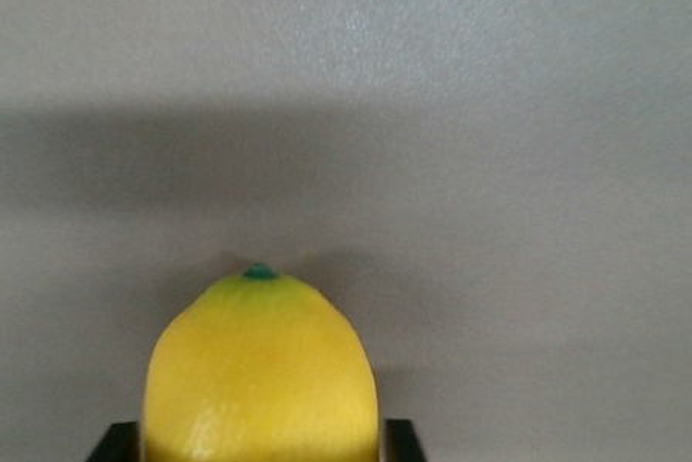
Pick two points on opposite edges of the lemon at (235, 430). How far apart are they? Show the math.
True size ≈ 5.3 cm
Edge pixels: (144, 430), (377, 430)
Apparent size = 377 - 144 = 233 px
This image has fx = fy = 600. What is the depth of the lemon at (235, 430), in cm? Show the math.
Depth = focal length × true size / apparent size = 600 × 5.3 / 233 = 13.6 cm
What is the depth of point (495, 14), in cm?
15.7
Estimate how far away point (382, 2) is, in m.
0.156
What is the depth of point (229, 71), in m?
0.160
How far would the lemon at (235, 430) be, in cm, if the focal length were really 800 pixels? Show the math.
Depth = focal length × true size / apparent size = 800 × 5.3 / 233 = 18.2 cm
